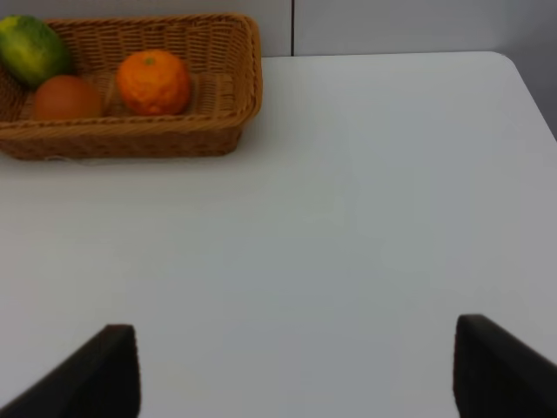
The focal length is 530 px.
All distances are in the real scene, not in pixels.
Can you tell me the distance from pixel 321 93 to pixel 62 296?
0.359 metres

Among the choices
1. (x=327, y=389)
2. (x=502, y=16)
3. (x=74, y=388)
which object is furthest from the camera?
(x=502, y=16)

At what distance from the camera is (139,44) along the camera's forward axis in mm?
616

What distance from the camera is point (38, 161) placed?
0.546 metres

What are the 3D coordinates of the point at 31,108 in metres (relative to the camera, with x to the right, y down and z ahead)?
(-0.275, -0.113, 0.594)

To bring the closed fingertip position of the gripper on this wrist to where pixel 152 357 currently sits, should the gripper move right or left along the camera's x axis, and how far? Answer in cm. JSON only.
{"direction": "left", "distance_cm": 10.0}

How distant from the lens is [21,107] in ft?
1.947

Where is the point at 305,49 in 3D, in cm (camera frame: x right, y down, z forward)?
(3.2, -20.2, 66.6)

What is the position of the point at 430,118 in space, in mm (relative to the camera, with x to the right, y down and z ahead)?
(167, -102, 593)

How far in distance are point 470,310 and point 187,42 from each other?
42.5 cm

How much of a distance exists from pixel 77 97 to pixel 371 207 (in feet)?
1.004

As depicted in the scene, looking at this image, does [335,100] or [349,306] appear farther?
[335,100]

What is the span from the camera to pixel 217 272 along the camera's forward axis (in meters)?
0.458

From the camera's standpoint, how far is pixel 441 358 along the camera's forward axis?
40.6 cm

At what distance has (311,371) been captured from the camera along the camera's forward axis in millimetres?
399

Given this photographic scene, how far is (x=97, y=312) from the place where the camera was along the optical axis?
1.420 feet

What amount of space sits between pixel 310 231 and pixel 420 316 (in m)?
0.123

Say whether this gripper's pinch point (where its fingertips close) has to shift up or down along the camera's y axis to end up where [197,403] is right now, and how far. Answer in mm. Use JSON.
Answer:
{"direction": "down", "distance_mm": 109}

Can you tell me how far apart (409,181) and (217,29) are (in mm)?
283

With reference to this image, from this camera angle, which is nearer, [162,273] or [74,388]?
[74,388]

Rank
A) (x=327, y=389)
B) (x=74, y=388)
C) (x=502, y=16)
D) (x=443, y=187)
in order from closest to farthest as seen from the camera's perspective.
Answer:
1. (x=74, y=388)
2. (x=327, y=389)
3. (x=443, y=187)
4. (x=502, y=16)

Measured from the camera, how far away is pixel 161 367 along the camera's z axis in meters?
0.401

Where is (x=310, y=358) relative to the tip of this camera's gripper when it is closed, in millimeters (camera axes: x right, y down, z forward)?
(21, 83, 286)

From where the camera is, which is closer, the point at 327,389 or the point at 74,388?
the point at 74,388

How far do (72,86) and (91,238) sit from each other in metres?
0.159

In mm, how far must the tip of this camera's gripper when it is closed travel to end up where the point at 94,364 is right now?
42

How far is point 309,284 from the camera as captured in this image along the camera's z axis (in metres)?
0.450
